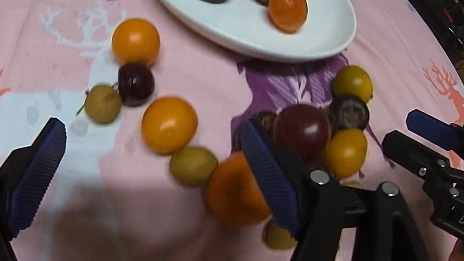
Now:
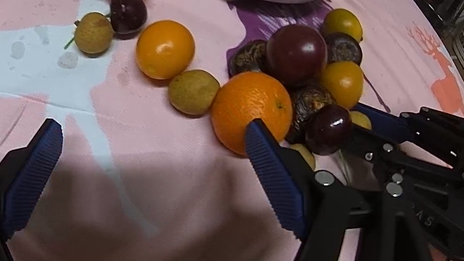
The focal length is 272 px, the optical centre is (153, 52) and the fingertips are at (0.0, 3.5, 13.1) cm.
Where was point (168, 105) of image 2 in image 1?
[170, 175]
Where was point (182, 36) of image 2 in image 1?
[185, 114]
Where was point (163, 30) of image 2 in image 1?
[167, 108]
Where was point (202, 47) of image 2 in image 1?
[207, 117]
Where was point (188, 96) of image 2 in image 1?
[187, 172]
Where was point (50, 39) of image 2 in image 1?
[62, 105]
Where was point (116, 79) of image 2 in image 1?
[123, 147]
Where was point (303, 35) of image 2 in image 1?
[308, 117]
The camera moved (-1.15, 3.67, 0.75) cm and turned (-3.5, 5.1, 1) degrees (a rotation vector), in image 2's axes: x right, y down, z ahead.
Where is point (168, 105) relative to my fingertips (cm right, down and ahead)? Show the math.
Same point in image 1: (170, 175)
Lens distortion: too large to triangulate
Estimated depth ≈ 15.8 cm
Right of the camera = (x - centre x) * depth / focal length = (168 - 153) * 15.8 / 272 = 0.9 cm
Down from the camera = (y - centre y) * depth / focal length = (105 - 52) * 15.8 / 272 = 3.1 cm
Offset = (right, down, depth) - fingertips = (0.9, 3.1, 15.8) - (0.0, 3.5, 13.1) = (0.9, -0.4, 2.7) cm
Between the fingers? no
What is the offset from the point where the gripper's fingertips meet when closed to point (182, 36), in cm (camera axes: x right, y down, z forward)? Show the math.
Same point in image 1: (185, 114)
Lens distortion: small
Corrected for the turn = (185, 114) rotated by (3.5, -5.1, -1) degrees = (161, 96)
Parallax in y = 96 - 36 = 60 px
Pixels from centre = 96 - 52 = 44 px
Depth = (focal length * move down - pixels from centre * move ahead) / parallax = (272 * 3.67 - 44 * 0.75) / 60 = (998.24 - 33) / 60 = 965.24 / 60 = 16.1 cm
Right of the camera = (x - centre x) * depth / focal length = (182 - 153) * 16.1 / 272 = 1.7 cm
Down from the camera = (y - centre y) * depth / focal length = (36 - 52) * 16.1 / 272 = -0.9 cm
Offset = (right, down, depth) - fingertips = (1.7, -0.9, 16.1) - (0.0, 3.5, 13.1) = (1.7, -4.4, 3.0) cm
Between the fingers? no
